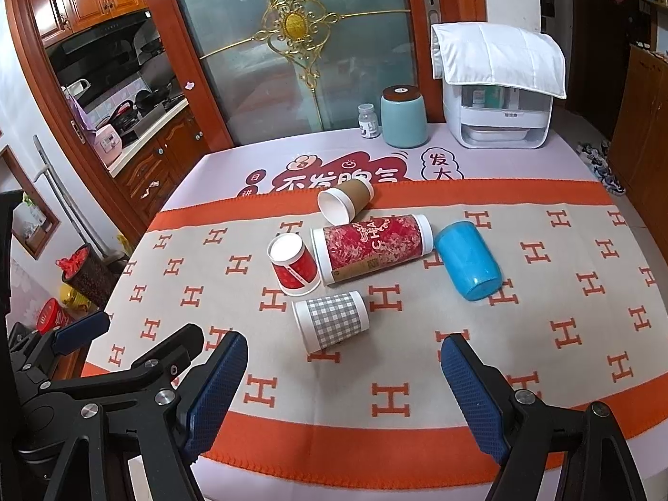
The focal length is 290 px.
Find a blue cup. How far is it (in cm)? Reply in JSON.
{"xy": [470, 263], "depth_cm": 36.1}
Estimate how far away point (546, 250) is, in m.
0.40
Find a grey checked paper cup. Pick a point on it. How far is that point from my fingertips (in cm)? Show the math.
Where the fingertips would meet: pixel (346, 343), depth ≈ 12.9 cm
Grey checked paper cup: pixel (327, 321), depth ≈ 34.1 cm
Ahead = object depth - fingertip depth = 34.1 - 12.9 = 21.2 cm
Right of the fingertips ≈ -2.2 cm
Down from the fingertips ≈ 3.3 cm
Distance = √(ahead² + right² + down²) = √(21.2² + (-2.2)² + 3.3²) = 21.6 cm
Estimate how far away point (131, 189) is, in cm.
123.2
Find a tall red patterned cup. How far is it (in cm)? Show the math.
Location: (350, 250)
Edge pixels: (316, 258), (429, 225)
Apparent size = √((429 - 316)² + (258 - 225)²) = 118 px
Physical size ≈ 16.7 cm
Distance = focal length · physical size / apparent size = 290 · 16.7 / 118 = 41.0 cm
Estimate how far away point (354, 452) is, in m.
0.29
